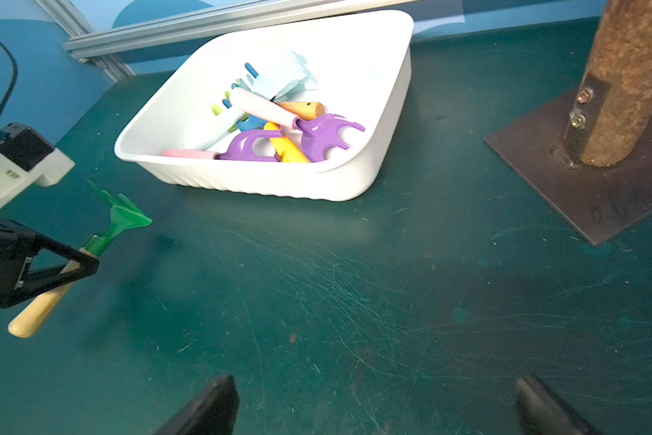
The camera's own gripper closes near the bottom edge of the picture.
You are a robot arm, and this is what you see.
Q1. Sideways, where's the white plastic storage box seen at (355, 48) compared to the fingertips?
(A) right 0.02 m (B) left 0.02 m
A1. B

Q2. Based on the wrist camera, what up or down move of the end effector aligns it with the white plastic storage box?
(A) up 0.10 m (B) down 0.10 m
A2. A

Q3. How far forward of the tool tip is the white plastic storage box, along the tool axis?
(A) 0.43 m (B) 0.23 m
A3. A

